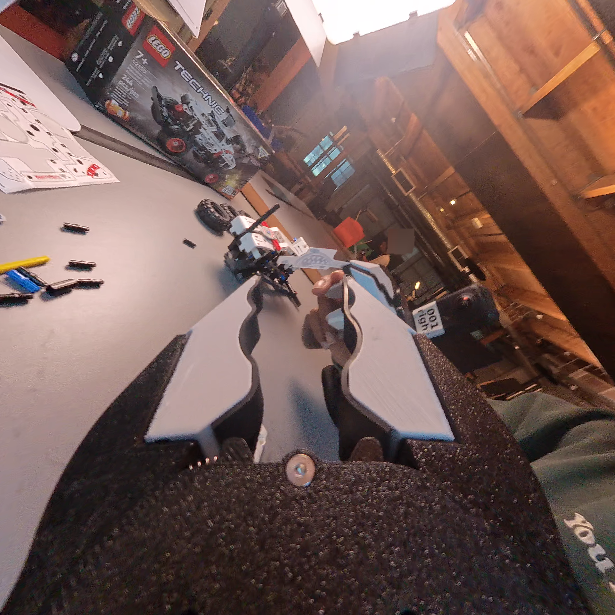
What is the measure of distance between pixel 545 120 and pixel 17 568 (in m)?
4.762

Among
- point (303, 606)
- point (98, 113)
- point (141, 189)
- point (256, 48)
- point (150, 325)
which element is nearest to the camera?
point (303, 606)

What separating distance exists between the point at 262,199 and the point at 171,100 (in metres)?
0.331

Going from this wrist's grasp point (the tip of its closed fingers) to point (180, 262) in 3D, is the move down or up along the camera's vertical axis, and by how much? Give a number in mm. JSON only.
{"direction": "up", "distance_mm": 38}

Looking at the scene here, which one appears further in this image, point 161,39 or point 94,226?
point 161,39

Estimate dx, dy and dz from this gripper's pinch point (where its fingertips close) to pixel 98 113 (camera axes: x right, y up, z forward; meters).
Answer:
(-0.292, 0.256, 0.207)

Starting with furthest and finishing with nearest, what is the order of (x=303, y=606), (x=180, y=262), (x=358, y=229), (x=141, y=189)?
(x=358, y=229)
(x=141, y=189)
(x=180, y=262)
(x=303, y=606)

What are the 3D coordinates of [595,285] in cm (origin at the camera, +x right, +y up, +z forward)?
(373.9, 28.9, 334.5)

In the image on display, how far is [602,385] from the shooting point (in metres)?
4.815

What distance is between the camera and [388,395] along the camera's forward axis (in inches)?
2.85

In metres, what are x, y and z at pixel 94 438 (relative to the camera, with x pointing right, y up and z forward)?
(-0.050, -0.031, 0.061)

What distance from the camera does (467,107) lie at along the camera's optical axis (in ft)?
11.020

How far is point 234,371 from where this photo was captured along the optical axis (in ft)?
0.259

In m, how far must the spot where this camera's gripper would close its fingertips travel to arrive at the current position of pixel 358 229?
3.330

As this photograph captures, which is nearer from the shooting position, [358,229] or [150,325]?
[150,325]

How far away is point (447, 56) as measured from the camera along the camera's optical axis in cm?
309.7

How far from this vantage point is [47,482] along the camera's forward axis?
0.384ft

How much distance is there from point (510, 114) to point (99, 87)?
4.332 m

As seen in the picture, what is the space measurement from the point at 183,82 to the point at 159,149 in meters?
0.108

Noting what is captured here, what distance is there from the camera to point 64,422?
134mm

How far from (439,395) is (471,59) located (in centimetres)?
456.9

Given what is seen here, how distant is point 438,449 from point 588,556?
26.1 cm

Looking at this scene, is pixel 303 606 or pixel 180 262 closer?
pixel 303 606

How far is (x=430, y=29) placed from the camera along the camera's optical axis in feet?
1.478

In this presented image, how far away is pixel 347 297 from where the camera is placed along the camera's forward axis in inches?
4.88

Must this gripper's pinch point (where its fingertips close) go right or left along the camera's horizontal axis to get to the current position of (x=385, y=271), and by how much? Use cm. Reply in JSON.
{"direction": "right", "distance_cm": 8.3}

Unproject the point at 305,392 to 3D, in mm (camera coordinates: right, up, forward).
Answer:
(-3, -112, 341)
